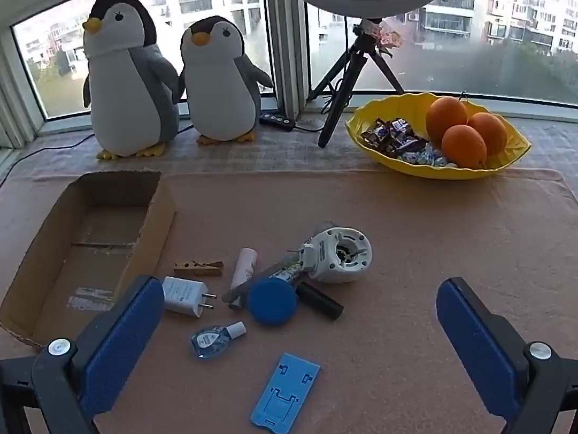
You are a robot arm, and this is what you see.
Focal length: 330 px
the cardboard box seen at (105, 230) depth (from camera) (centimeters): 41.3
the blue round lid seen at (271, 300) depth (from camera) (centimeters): 31.7
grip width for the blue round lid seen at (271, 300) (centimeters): 5.1
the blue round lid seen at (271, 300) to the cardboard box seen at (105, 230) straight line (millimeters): 272
